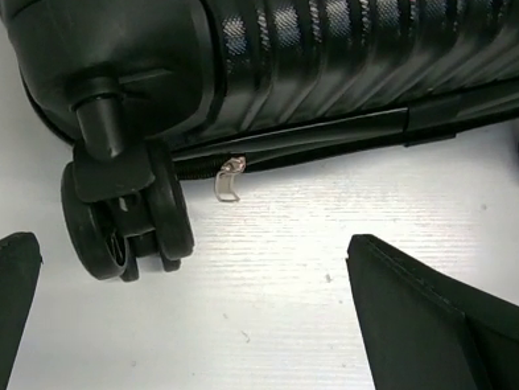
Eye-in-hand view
If I wanted my jaws lined up with the caster located at 123,229, how far would I slide sideways? Roughly is fine. Say it as you would aloud.

Three centimetres left

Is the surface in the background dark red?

No, the surface is whitish.

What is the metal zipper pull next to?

The black double wheel.

What is the forward (approach-axis) distance from the jaw tips to the caster located at 123,229? Roughly is fine. Say it as you would aloud.

Four centimetres

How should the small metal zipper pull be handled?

Pinch it gently and pull it along the line of the zipper rather than tugging it sideways.

